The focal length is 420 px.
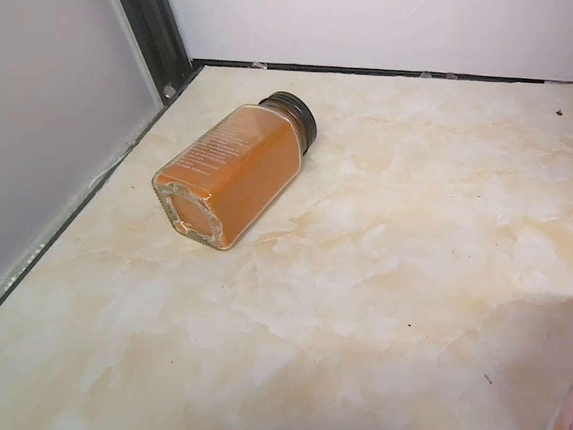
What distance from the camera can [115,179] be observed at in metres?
0.331

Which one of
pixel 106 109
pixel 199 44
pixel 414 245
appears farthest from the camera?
pixel 199 44

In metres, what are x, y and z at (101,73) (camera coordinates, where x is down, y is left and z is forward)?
(-0.111, 0.149, 0.422)

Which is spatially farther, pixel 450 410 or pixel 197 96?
pixel 197 96

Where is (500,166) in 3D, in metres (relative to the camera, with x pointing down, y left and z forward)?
(-0.034, -0.156, 0.279)

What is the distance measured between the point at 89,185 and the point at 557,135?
0.392 m

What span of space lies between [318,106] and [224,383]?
0.766 ft

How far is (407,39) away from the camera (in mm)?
407

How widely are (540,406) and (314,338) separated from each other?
112 mm

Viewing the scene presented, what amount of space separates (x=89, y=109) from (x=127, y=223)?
0.522 ft

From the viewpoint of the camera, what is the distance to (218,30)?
46.6 cm

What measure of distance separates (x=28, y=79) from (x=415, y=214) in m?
0.292

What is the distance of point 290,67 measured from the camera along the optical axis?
1.486 ft

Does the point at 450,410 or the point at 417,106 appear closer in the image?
the point at 450,410

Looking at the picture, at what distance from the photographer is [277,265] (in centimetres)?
25.0

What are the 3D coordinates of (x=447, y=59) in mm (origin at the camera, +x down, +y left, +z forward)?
(-148, -163, 404)

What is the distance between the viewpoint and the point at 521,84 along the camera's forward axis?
35.2 cm

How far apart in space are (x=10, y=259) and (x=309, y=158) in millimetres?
217

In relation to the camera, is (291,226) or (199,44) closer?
(291,226)

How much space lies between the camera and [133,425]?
0.200 meters

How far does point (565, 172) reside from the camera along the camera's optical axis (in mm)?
263

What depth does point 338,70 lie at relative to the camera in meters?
0.432

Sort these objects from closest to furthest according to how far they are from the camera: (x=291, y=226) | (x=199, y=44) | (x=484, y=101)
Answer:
(x=291, y=226)
(x=484, y=101)
(x=199, y=44)
